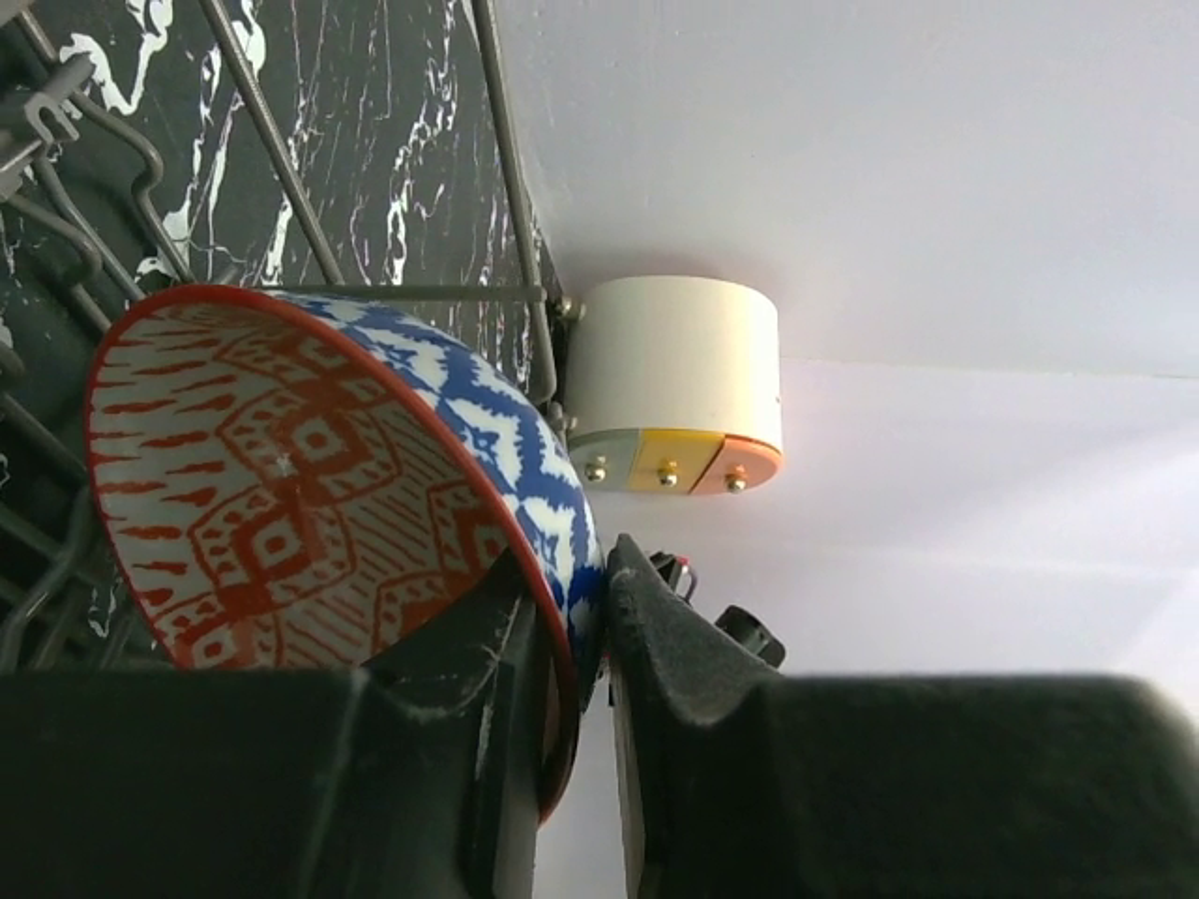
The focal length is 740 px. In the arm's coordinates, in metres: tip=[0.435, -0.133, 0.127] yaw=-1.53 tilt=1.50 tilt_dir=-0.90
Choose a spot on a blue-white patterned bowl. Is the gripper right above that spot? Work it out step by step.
Blue-white patterned bowl: pixel (319, 469)
Going straight down, the gripper lands at: (140, 529)
Error right in the image ≈ 0.014 m
Error up in the image ≈ 0.010 m
Image right, in the arm's axes = (cos(yaw), sin(yaw)) = (cos(-1.53), sin(-1.53)) = (0.041, -0.999)
Image up, in the arm's axes = (-sin(yaw), cos(yaw)) = (0.999, 0.041)
Move = error right × image right + error up × image up = 0.014 × (0.041, -0.999) + 0.010 × (0.999, 0.041) = (0.011, -0.014) m
Target = tip + move = (0.435, -0.133) + (0.011, -0.014) = (0.446, -0.147) m
Distance to move = √(0.011² + (-0.014)²) = 0.018 m
Lined up (within 0.02 m)? 0.018 < 0.02, so yes
